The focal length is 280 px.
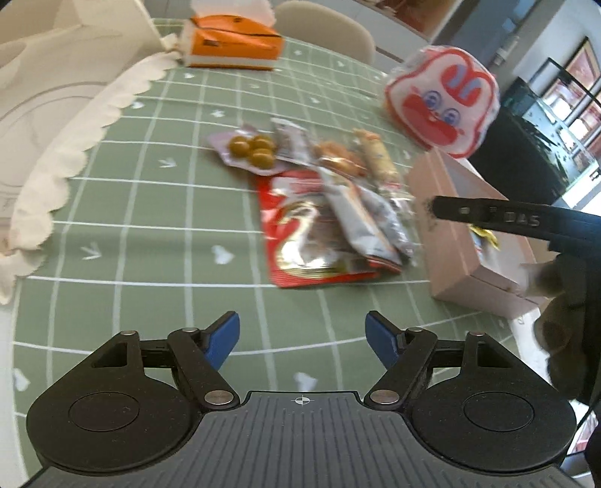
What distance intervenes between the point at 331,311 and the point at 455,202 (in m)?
0.126

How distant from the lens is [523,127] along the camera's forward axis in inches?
60.27

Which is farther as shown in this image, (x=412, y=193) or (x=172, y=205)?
(x=412, y=193)

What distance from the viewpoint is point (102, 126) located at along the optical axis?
0.217 metres

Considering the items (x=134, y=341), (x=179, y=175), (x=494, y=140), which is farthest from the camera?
(x=494, y=140)

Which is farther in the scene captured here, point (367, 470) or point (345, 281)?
point (345, 281)

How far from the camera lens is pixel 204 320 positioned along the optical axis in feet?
0.576

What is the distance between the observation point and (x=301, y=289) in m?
0.218

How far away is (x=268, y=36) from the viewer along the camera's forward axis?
1.188ft

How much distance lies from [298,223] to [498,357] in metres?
0.189

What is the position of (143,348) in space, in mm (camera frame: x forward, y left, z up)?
(81, 54, -35)

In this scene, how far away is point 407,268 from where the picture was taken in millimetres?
279

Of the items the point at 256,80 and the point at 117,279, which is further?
the point at 256,80

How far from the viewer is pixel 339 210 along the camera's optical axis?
226 mm

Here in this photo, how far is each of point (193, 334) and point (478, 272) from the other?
9.93 inches

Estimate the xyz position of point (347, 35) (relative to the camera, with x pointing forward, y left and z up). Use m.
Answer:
(0.709, -0.147, 0.687)

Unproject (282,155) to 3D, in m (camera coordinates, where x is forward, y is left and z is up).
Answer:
(0.273, 0.020, 0.094)

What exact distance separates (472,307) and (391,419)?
302 millimetres

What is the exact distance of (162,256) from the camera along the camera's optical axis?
7.32 inches

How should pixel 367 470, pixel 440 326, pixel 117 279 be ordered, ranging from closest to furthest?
pixel 367 470 < pixel 117 279 < pixel 440 326

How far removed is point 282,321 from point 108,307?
0.405 feet

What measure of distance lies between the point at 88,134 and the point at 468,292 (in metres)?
0.426

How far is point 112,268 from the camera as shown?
6.48 inches
